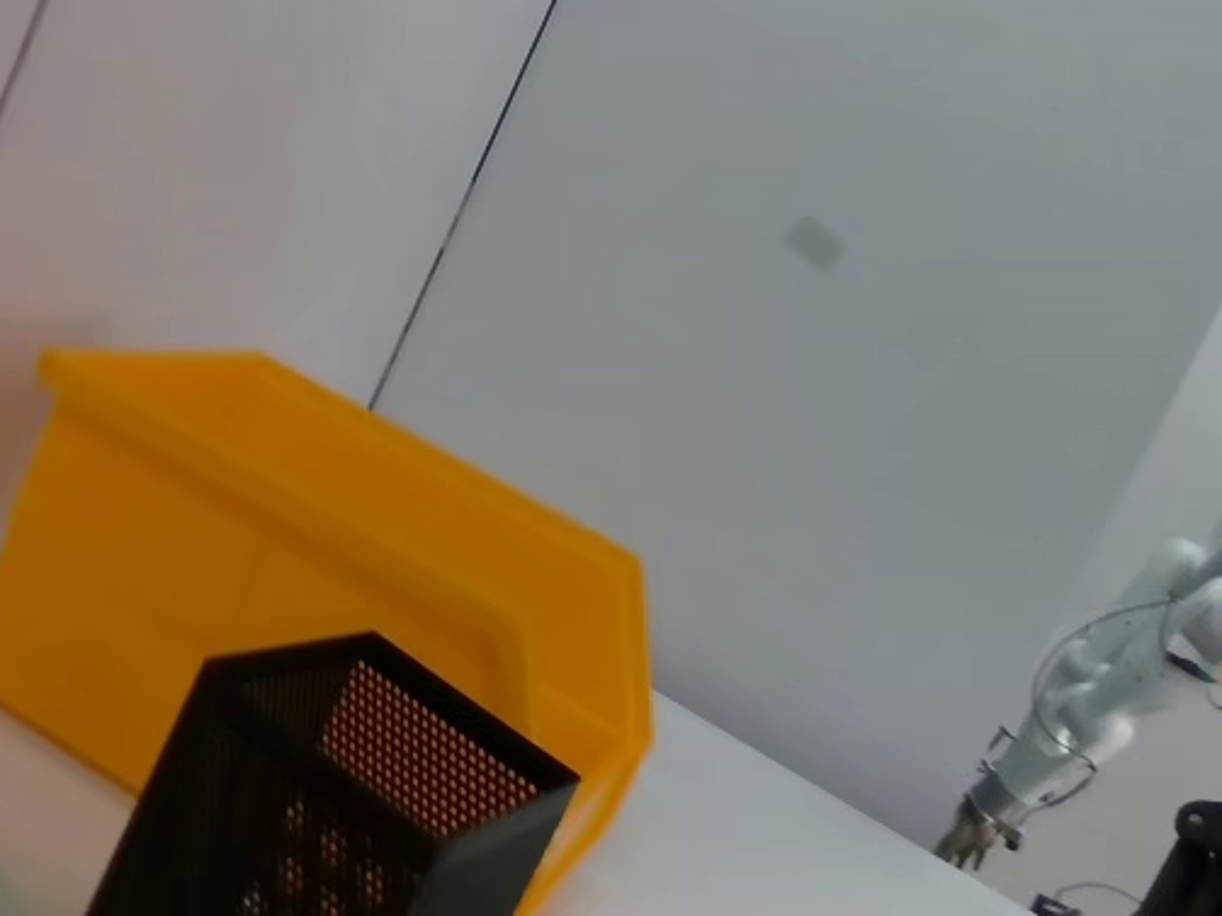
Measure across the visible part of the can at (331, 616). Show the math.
Physical size: about 23.8 cm
Edges: (11, 516), (651, 716)
Apparent size = sqrt((651 - 11)^2 + (716 - 516)^2) = 671 px
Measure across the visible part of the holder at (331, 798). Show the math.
Physical size: about 10.2 cm
Edges: (149, 775), (576, 775)
Apparent size = 576 - 149 = 427 px
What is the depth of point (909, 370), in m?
0.791
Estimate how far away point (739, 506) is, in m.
0.816
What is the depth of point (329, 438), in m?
0.586
